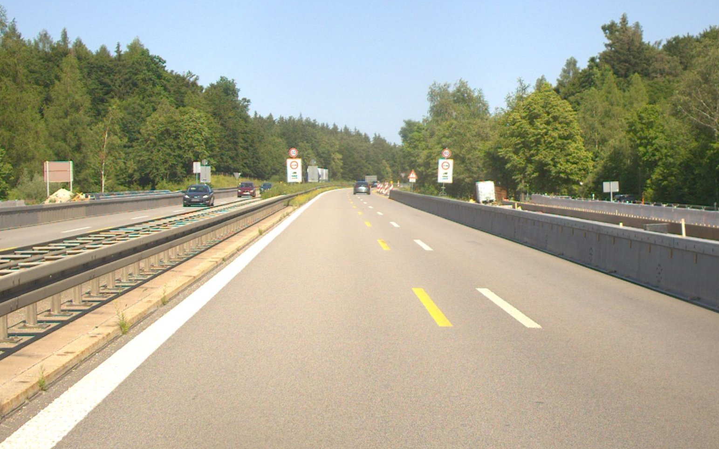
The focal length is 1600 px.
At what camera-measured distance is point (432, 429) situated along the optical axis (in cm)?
958

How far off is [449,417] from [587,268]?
55.1ft

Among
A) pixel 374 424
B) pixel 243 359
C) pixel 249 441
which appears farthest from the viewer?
pixel 243 359

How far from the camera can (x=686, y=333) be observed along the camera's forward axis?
15.6 m

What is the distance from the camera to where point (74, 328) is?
14.6 m

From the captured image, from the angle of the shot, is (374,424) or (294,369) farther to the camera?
(294,369)

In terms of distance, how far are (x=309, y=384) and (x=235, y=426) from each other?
6.59 feet

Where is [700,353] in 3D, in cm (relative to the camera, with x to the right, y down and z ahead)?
(299, 112, 1403)

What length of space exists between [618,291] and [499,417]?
11843 millimetres

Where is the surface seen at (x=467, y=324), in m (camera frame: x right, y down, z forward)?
(1.11, 1.02, 16.48)

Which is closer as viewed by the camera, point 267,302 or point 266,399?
point 266,399

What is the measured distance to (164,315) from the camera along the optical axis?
16766mm

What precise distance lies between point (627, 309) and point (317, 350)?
5.93 meters

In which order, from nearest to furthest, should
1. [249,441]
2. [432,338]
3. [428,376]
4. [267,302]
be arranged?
[249,441] < [428,376] < [432,338] < [267,302]

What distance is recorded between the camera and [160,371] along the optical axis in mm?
12081

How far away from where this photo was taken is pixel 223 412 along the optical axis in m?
10.1

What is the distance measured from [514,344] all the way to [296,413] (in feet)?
15.6

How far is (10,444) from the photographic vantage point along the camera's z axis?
878 centimetres

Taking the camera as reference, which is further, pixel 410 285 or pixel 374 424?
pixel 410 285

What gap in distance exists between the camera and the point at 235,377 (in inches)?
465

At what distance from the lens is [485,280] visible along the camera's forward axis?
76.6ft

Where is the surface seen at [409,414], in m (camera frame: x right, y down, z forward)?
(0.32, 1.20, 10.17)

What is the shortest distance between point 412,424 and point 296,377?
2.29 metres
